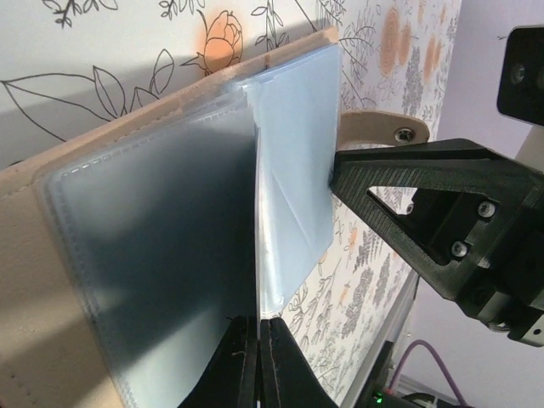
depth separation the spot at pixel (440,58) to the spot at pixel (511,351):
22.8 cm.
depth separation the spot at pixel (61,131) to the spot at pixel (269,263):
7.3 cm.
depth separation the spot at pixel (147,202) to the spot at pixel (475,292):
8.7 cm.
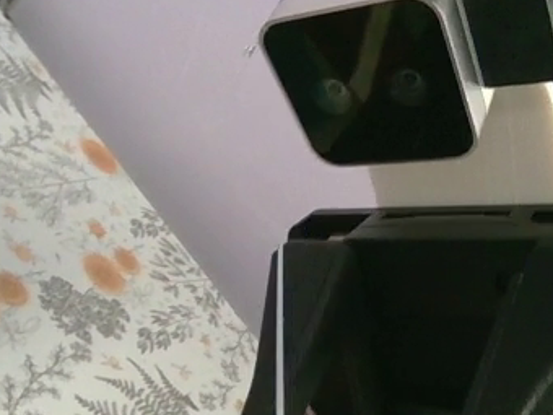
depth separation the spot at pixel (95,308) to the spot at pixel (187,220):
26.0 cm.
